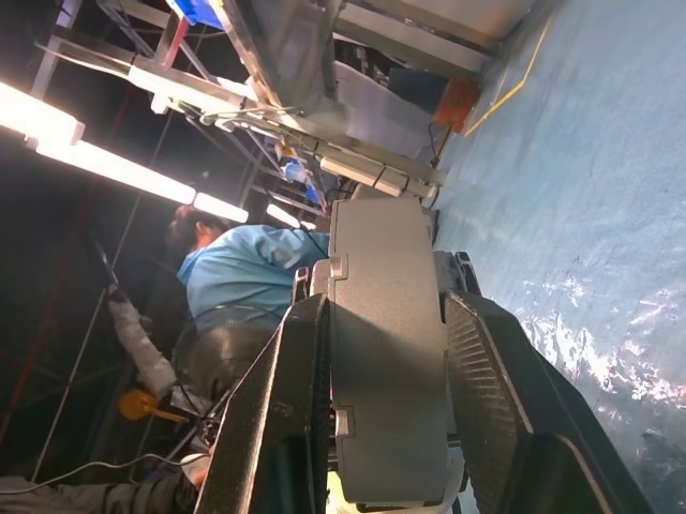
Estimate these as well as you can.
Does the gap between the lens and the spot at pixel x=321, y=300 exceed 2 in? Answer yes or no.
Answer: yes
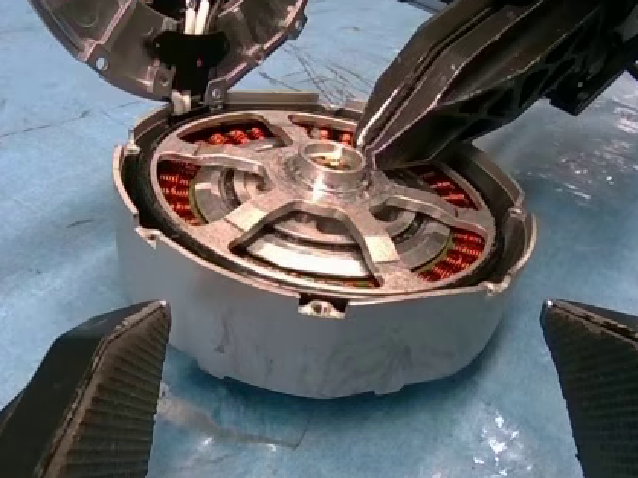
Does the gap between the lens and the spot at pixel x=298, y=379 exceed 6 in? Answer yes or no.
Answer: no
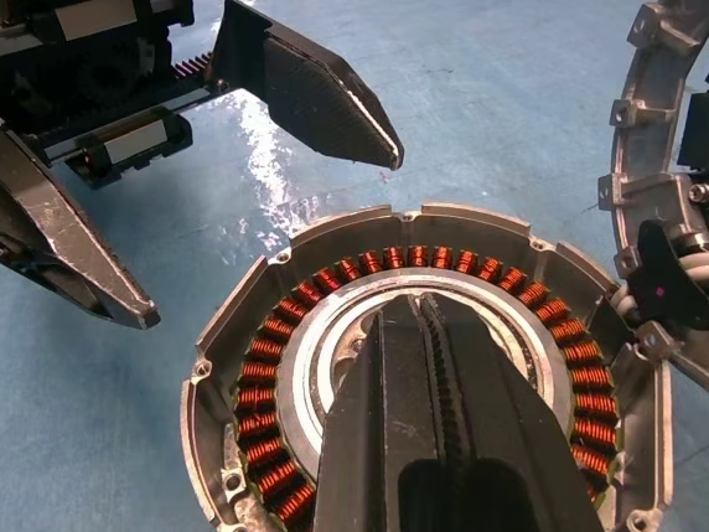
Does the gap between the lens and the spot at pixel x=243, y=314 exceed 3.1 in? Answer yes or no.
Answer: yes
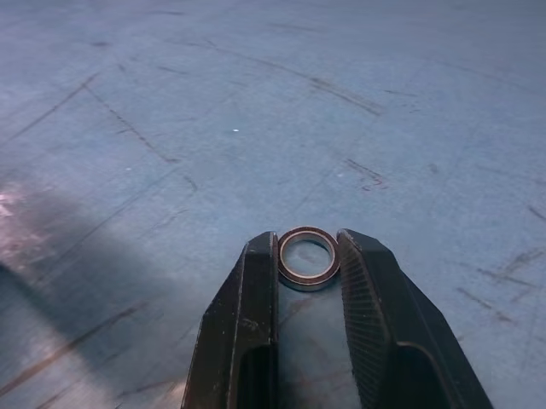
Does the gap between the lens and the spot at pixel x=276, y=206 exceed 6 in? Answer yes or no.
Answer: no
